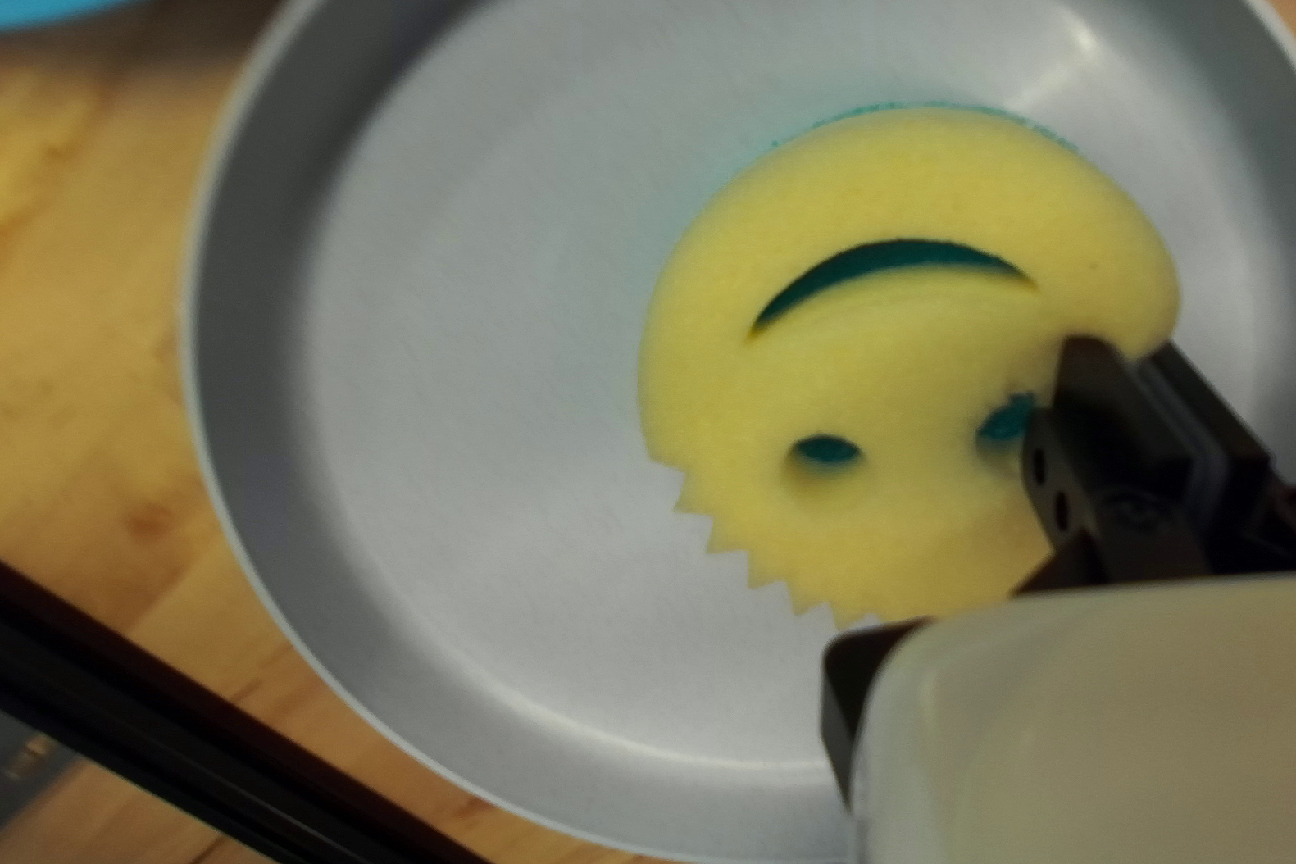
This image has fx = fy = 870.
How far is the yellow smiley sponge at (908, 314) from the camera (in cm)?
16.4
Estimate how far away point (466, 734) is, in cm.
23.4
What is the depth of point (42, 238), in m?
0.187
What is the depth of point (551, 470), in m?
0.211
